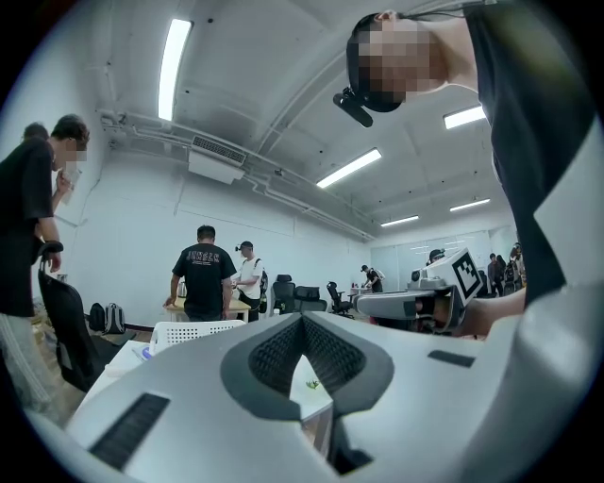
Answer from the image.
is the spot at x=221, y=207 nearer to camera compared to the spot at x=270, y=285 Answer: Yes.
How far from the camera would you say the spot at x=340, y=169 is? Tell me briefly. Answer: The spot at x=340, y=169 is at a depth of 7.3 feet.
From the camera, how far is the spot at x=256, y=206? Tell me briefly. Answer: Looking through the camera, the spot at x=256, y=206 is about 10.8 feet away.
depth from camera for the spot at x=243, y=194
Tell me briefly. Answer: From the lens, the spot at x=243, y=194 is about 10.2 feet away.
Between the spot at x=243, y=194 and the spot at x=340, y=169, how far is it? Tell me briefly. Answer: Straight-line distance, the spot at x=340, y=169 to the spot at x=243, y=194: 7.3 feet.
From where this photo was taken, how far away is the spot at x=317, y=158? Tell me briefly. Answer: The distance between the lens and the spot at x=317, y=158 is 10.0 feet.
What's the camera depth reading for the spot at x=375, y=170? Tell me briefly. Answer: The range from the camera to the spot at x=375, y=170 is 10.8 feet.
